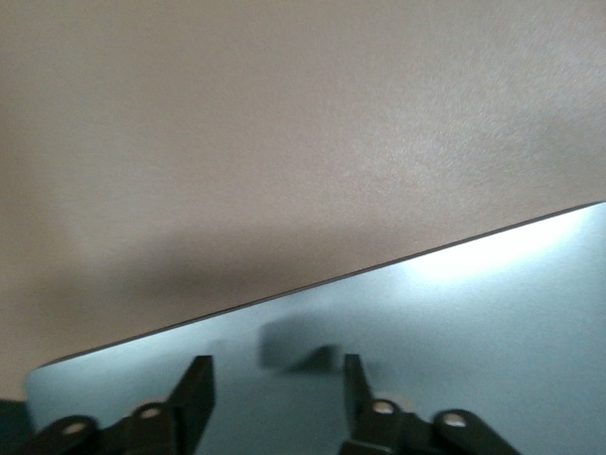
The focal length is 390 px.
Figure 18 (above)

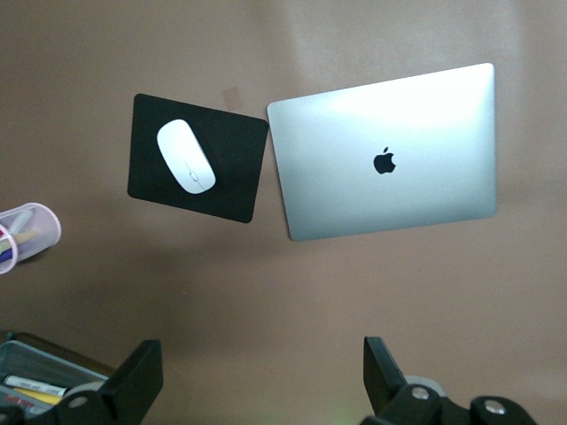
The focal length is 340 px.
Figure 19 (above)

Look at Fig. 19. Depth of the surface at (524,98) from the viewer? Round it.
Around 45 cm.
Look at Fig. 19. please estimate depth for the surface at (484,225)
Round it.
About 51 cm from the camera.
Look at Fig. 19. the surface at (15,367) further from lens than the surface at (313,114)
yes
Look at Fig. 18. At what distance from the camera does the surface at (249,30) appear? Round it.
I'd estimate 19 cm.
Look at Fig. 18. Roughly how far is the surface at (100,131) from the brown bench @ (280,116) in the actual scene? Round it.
Looks like 9 cm.
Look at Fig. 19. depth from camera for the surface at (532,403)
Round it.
About 58 cm.
